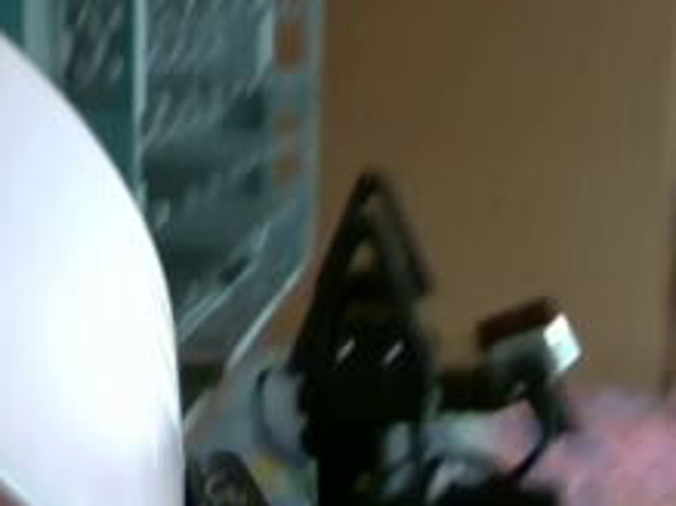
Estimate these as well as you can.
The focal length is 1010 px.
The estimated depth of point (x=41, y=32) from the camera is 15.5 in.
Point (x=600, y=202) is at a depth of 41.9 in.
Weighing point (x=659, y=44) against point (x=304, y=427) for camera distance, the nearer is point (x=304, y=427).
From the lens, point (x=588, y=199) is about 41.9 in away.
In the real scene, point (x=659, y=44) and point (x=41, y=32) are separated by 30.7 in, point to point.
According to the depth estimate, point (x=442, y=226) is 42.5 in from the camera.
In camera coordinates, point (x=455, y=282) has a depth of 42.9 in.
